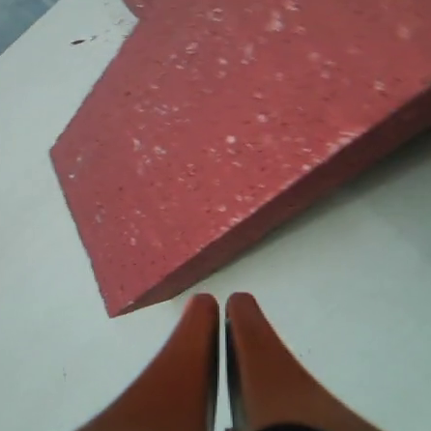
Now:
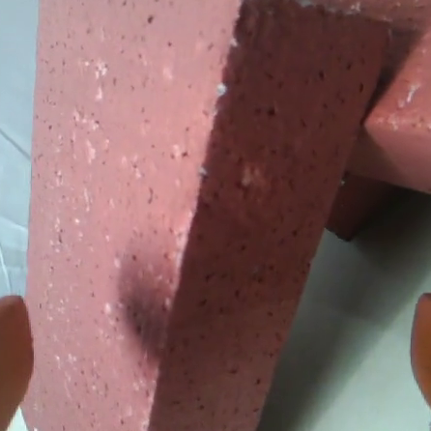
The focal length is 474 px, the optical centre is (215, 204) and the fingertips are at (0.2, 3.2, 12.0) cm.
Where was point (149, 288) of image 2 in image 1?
[290, 150]
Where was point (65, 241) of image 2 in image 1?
[199, 66]
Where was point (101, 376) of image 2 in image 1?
[196, 177]
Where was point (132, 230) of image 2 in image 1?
[294, 107]
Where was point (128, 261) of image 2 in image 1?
[275, 123]
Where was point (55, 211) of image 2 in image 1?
[194, 36]
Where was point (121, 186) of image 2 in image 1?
[298, 70]
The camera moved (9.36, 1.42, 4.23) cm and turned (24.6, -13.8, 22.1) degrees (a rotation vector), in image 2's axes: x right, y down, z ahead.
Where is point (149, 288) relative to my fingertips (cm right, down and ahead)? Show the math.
In image 1: (290, 150)
Lens distortion: small
With the camera's turn undone = (290, 150) rotated by (-24.6, 13.8, -22.1) degrees = (430, 306)
Parallax in x = 430 - 149 = 281 px
Pixels from centre = 430 - 215 = 215 px
Depth = (focal length · move right - pixels from centre · move ahead) / parallax = (474 · 9.36 - 215 · 4.23) / 281 = (4436.64 - 909.45) / 281 = 3527.19 / 281 = 12.6 cm
Right of the camera = (x - centre x) · depth / focal length = (149 - 215) · 12.6 / 474 = -1.8 cm
Down from the camera = (y - centre y) · depth / focal length = (288 - 204) · 12.6 / 474 = 2.2 cm
From the fingertips = (right, down, depth) - fingertips = (-1.8, 2.2, 12.6) - (0.2, 3.2, 12.0) = (-2.0, -1.0, 0.6) cm
Between the fingers? maybe
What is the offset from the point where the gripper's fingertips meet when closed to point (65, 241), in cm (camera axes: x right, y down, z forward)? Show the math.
In image 1: (199, 66)
Lens distortion: small
With the camera's turn undone = (199, 66) rotated by (-24.6, 13.8, -22.1) degrees = (301, 263)
Parallax in x = 301 - 65 = 236 px
Pixels from centre = 301 - 215 = 86 px
Depth = (focal length · move right - pixels from centre · move ahead) / parallax = (474 · 9.36 - 86 · 4.23) / 236 = (4436.64 - 363.78) / 236 = 4072.86 / 236 = 17.3 cm
Right of the camera = (x - centre x) · depth / focal length = (65 - 215) · 17.3 / 474 = -5.5 cm
Down from the camera = (y - centre y) · depth / focal length = (241 - 204) · 17.3 / 474 = 1.4 cm
From the fingertips = (right, down, depth) - fingertips = (-5.5, 1.4, 17.3) - (0.2, 3.2, 12.0) = (-5.7, -1.8, 5.3) cm
Between the fingers? no
